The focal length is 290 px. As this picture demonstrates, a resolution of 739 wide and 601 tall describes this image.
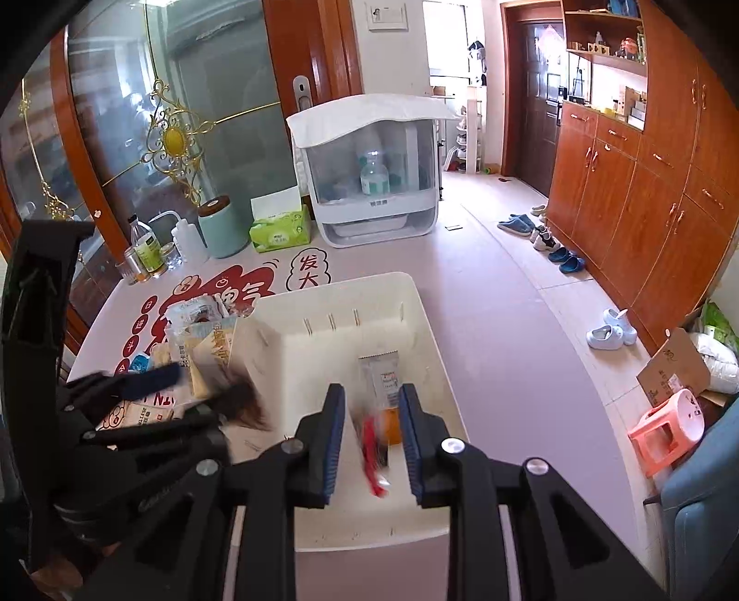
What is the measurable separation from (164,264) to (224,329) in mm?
461

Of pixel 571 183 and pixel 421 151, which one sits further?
pixel 571 183

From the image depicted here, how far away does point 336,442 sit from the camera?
8.9cm

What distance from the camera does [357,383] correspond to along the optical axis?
1.198 feet

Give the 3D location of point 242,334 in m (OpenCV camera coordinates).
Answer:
(-0.172, 0.022, 0.351)

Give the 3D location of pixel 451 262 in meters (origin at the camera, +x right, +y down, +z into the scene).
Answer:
(0.153, -0.105, 0.515)

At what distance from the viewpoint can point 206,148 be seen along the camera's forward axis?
1.710 feet

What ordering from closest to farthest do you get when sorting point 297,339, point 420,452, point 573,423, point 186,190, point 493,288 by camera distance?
point 420,452 → point 573,423 → point 297,339 → point 493,288 → point 186,190

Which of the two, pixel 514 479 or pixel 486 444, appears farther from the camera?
pixel 486 444

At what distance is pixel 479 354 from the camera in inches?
14.89

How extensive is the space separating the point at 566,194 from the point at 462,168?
62.02 inches

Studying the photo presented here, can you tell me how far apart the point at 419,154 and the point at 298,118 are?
0.229 m

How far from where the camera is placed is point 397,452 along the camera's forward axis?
298 millimetres

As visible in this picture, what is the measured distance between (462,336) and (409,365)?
95 mm

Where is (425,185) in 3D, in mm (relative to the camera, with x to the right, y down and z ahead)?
(106, -256, 496)

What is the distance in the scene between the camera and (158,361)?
15.33 inches

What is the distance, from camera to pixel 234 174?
59.3cm

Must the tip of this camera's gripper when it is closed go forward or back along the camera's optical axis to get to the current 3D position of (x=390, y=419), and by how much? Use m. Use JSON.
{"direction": "forward", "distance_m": 0.177}

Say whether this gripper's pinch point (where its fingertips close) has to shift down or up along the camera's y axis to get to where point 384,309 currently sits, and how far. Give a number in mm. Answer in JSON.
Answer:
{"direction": "up", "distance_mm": 50}

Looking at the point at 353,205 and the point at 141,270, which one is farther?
the point at 141,270

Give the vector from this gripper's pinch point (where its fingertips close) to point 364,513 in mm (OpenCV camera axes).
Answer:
(-7, 175, 124)

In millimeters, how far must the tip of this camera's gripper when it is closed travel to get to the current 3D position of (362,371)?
242

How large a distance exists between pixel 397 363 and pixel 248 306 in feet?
1.003

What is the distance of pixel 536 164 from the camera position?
87.32 inches

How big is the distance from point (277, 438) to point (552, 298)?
5.154ft

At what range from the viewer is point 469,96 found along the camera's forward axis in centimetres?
212.4

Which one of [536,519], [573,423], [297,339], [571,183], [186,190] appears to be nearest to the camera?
[536,519]
